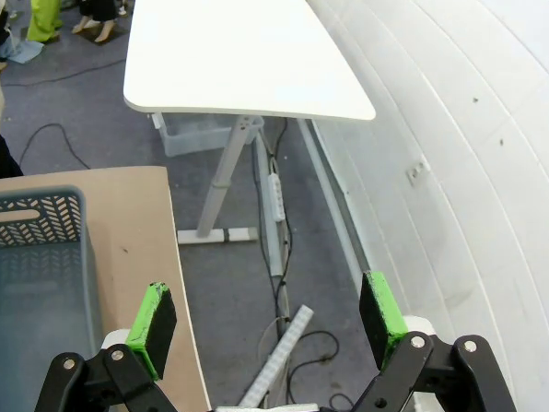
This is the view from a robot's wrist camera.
Question: Guess how far the spot at pixel column 329, row 24 is from the lens. Tell me briefly.
Answer: Somewhere near 1.72 meters.

Question: Can you see whether the spot at pixel column 545, row 270 or the spot at pixel column 235, row 273 is farther from the camera? Tell me briefly.
Answer: The spot at pixel column 235, row 273 is deeper.

Question: I want the one farther from the camera, the spot at pixel column 175, row 123 or the spot at pixel column 137, row 73. Tell me briefly.
Answer: I think the spot at pixel column 175, row 123.

